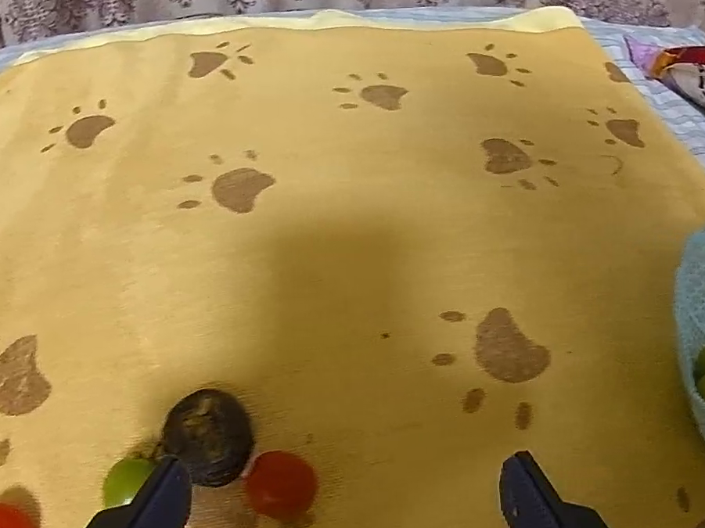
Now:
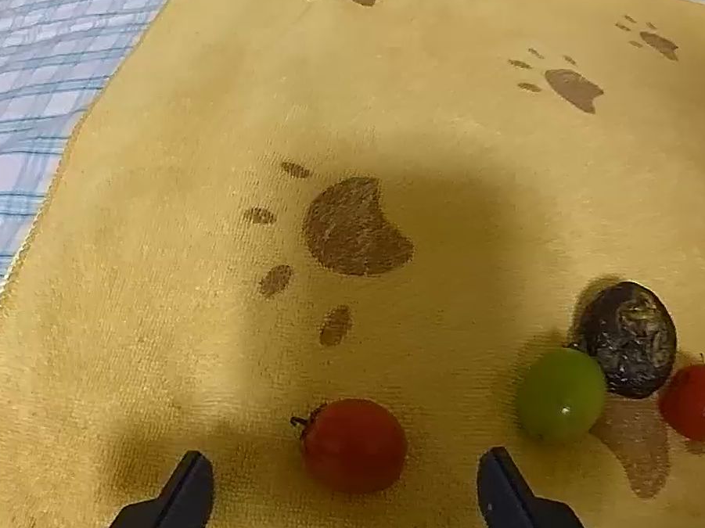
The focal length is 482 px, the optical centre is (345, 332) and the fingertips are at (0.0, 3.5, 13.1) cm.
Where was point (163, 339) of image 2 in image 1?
out of view
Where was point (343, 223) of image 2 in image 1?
[11, 376]
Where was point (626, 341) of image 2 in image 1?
[185, 444]
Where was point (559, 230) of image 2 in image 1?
[168, 348]
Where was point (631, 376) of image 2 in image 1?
[198, 471]
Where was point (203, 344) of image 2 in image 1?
out of view
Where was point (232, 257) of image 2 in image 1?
out of view
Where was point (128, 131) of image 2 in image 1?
out of view
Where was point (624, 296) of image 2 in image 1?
[189, 406]
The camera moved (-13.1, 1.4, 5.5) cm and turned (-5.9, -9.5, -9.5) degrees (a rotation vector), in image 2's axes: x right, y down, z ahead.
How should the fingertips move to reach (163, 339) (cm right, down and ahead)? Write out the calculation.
In image 1: out of view, so can't triangulate
Depth by eye ≈ 14.5 cm
Right of the camera ≈ -5.8 cm
Down from the camera ≈ 0.2 cm
Offset = (right, down, depth) - fingertips = (-5.8, 0.2, 14.5) - (0.0, 3.5, 13.1) = (-5.8, -3.3, 1.4) cm
Between the fingers? no
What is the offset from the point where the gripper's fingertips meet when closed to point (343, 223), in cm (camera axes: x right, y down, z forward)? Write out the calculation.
In image 1: (11, 376)
Lens distortion: too large to triangulate
Depth by eye ≈ 16.8 cm
Right of the camera = (x - centre x) × depth / focal length = (343 - 345) × 16.8 / 482 = -0.1 cm
Down from the camera = (y - centre y) × depth / focal length = (223 - 332) × 16.8 / 482 = -3.8 cm
Offset = (right, down, depth) - fingertips = (-0.1, -3.8, 16.8) - (0.0, 3.5, 13.1) = (-0.1, -7.3, 3.7) cm
Between the fingers? no
